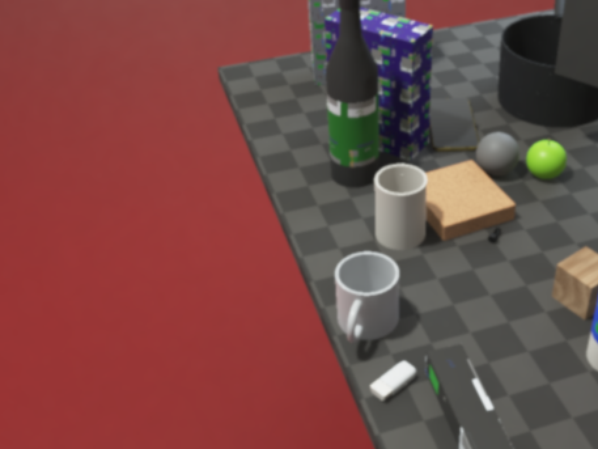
measured depth of the box at (478, 431) = 3 ft
pixel (182, 114) vs pixel (530, 291) farther = pixel (182, 114)
the plug at (393, 380) depth = 3 ft
lens-to-pixel (203, 415) distance = 6 ft
viewer distance to pixel (331, 102) = 4 ft
distance from camera to pixel (571, 98) = 4 ft
pixel (295, 170) depth = 4 ft
depth reading for pixel (573, 73) = 4 ft
